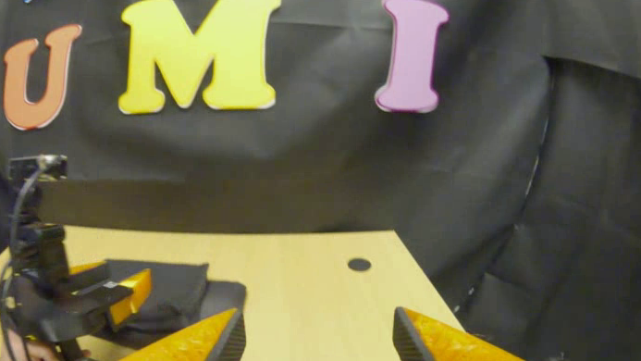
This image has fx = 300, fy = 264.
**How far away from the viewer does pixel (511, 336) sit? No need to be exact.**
0.74 m

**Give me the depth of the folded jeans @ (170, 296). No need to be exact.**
0.45 m

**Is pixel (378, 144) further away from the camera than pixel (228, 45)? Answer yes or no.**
yes

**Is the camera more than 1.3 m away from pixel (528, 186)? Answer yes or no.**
no

